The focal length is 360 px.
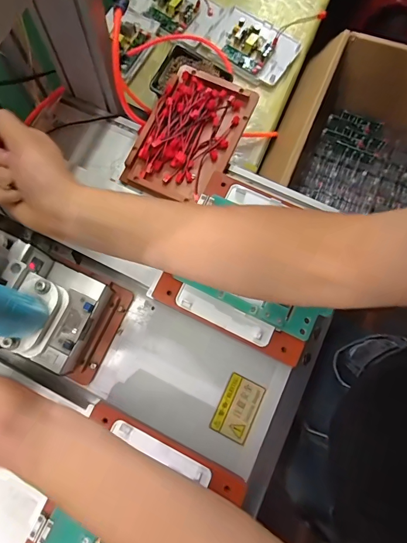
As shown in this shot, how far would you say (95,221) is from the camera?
32.8 cm

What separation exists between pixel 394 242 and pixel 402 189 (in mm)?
681

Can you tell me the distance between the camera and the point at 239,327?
0.477 m

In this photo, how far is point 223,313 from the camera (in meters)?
0.479

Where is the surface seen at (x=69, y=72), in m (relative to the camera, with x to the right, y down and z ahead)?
(-0.207, -0.307, 0.526)

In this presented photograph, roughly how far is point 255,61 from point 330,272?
0.618 metres

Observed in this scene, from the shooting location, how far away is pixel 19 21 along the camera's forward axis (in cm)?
45.4

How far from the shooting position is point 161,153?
0.551m

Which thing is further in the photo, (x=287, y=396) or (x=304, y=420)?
(x=304, y=420)

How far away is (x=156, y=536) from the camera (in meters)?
0.292

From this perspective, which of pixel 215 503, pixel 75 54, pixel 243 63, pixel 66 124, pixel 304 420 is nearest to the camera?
pixel 215 503

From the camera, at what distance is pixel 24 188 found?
1.056 feet

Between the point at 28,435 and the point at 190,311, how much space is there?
237mm

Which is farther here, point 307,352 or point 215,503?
point 307,352

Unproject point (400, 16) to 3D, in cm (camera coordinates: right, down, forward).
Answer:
(71.7, -93.8, 135.8)

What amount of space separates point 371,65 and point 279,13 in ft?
0.814

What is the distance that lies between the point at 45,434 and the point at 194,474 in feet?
0.674

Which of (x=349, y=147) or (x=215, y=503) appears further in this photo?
(x=349, y=147)

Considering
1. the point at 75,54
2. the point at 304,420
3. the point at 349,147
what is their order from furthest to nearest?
the point at 349,147, the point at 304,420, the point at 75,54

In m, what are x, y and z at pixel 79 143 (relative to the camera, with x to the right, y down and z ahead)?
(-0.203, -0.210, 0.564)

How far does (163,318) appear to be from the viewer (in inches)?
21.11

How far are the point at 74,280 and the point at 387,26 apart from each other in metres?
1.579

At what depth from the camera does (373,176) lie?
2.929 feet
